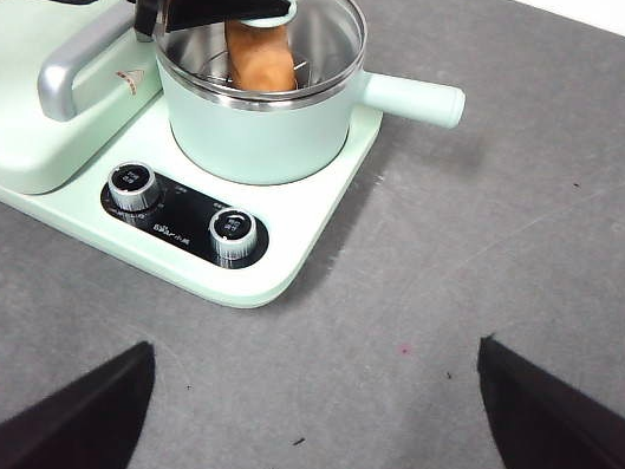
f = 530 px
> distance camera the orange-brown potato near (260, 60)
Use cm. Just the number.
39.1
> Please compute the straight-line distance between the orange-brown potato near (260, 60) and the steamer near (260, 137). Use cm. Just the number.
6.0
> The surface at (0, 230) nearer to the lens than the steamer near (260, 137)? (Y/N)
N
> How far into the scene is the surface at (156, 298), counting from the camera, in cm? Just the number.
42.4
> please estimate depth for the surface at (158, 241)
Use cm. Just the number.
38.7
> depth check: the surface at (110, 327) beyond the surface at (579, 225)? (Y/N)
N
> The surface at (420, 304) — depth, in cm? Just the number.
44.2
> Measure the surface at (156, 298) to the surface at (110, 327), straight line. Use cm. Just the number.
4.0
